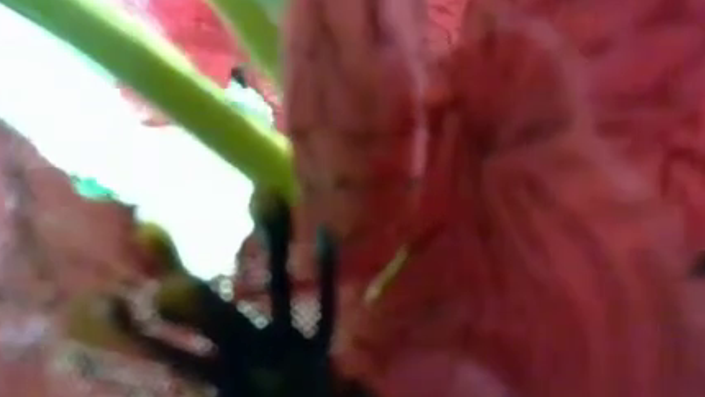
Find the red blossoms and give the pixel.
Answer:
[528,260]

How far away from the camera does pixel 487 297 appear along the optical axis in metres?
0.069

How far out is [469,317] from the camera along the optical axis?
69mm

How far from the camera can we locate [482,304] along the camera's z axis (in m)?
0.069

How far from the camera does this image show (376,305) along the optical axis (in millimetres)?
76

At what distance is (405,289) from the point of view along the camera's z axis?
7.5 cm
